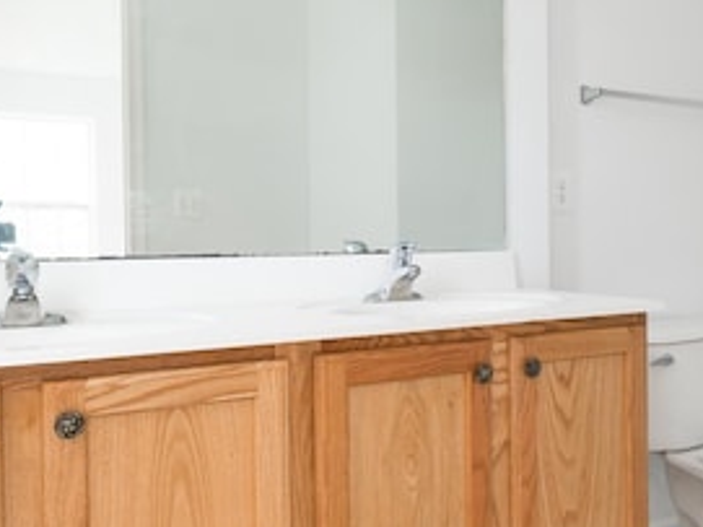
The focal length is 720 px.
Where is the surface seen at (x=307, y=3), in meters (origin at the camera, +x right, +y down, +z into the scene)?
(-0.09, -0.60, 1.67)

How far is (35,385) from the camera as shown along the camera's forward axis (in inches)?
39.4

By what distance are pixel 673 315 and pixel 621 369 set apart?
0.90 m

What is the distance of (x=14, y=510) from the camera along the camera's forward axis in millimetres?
991

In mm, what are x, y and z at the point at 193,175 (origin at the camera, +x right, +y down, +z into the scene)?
(-319, -188, 1571)

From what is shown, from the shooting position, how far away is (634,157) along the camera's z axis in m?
2.13

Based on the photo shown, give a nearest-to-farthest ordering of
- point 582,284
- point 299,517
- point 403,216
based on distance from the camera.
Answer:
1. point 299,517
2. point 403,216
3. point 582,284

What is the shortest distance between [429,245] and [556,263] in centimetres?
48

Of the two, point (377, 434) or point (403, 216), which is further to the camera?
point (403, 216)

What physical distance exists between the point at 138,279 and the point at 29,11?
550 mm

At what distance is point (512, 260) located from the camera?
5.97ft

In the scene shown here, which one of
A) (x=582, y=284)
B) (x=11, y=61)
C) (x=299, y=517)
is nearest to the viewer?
(x=299, y=517)

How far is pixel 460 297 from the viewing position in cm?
168

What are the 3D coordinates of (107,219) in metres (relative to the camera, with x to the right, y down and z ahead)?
(-0.47, -0.09, 1.51)

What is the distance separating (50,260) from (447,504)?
0.87 meters

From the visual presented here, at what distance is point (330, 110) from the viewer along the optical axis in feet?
5.56

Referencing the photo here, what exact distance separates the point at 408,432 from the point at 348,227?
0.62m

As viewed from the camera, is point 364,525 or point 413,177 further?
point 413,177

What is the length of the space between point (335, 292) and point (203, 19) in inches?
25.6

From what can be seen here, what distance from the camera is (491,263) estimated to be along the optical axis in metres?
1.80

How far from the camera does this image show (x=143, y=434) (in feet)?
3.43

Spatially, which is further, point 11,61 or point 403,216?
point 403,216

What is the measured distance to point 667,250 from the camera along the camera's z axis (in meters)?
2.18
